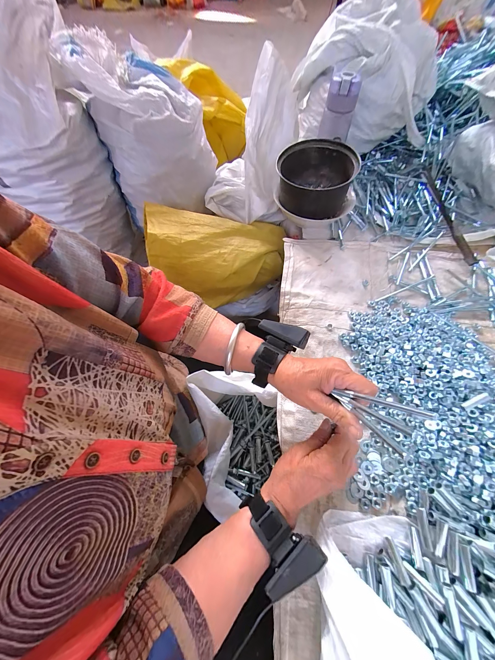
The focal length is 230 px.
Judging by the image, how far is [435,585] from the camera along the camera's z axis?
0.887 feet

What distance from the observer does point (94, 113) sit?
1.669ft

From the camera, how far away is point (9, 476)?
0.519ft

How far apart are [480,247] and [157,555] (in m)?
0.914

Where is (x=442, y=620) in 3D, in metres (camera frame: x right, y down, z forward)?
(0.218, 0.325, 0.262)

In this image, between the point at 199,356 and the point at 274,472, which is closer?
the point at 274,472

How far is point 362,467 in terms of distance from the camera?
35.3 centimetres

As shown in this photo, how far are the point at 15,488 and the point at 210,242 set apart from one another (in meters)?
0.516

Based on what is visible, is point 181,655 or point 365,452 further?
point 365,452

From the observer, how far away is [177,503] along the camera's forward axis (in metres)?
0.340

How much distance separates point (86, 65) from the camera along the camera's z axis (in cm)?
46.9

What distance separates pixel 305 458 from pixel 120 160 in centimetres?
71.9

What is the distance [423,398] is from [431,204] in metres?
0.566

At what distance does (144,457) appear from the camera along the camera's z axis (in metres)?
0.251

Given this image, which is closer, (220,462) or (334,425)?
(334,425)

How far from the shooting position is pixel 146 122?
499mm

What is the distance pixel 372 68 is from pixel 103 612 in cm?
104.0

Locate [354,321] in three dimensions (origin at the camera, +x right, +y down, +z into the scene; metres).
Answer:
(0.213, -0.017, 0.467)

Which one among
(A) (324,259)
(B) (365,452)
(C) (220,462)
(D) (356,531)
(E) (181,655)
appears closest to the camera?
(E) (181,655)

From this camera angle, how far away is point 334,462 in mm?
278

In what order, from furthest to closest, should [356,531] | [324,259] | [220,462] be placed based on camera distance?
[324,259] → [220,462] → [356,531]

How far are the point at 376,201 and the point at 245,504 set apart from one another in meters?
0.754

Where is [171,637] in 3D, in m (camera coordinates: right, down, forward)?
(-0.068, 0.275, 0.209)
